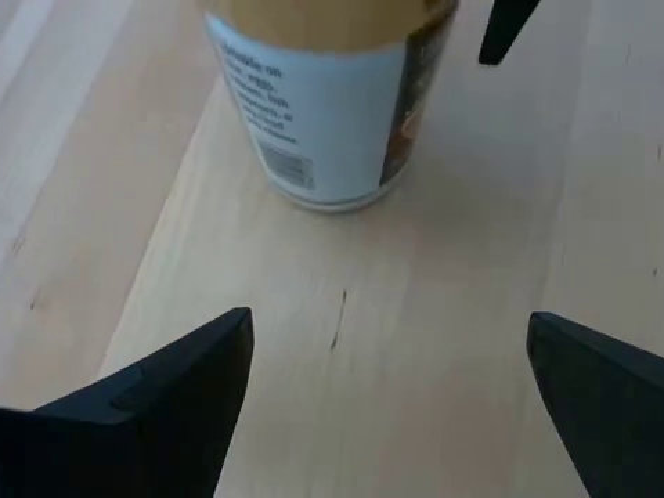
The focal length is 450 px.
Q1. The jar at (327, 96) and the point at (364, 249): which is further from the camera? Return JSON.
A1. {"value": "point at (364, 249)"}

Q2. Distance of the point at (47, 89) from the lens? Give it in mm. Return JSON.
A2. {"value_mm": 182}

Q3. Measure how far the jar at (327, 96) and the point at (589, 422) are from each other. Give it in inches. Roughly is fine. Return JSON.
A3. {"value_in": 3}

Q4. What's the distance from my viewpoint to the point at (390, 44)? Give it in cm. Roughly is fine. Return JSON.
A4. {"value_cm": 9}

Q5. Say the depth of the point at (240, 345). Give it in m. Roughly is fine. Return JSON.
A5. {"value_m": 0.09}

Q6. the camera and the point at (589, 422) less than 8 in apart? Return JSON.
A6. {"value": true}

